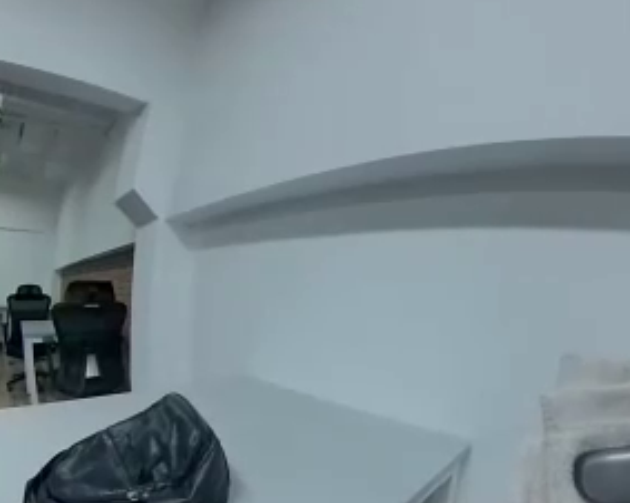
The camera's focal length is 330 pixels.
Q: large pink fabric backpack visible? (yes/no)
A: No.
Q: Point to a backpack.
A: column 130, row 477
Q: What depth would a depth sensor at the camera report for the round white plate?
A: This photo doesn't show any round white plate.
Q: The spot at pixel column 406, row 76 is how far from the spot at pixel column 504, row 72?
A: Measured point to point, the spot at pixel column 504, row 72 and the spot at pixel column 406, row 76 are 277 millimeters apart.
Q: Find the distance between the spot at pixel column 444, row 261 and the camera.
A: Measured from the camera, the spot at pixel column 444, row 261 is 906 millimeters away.
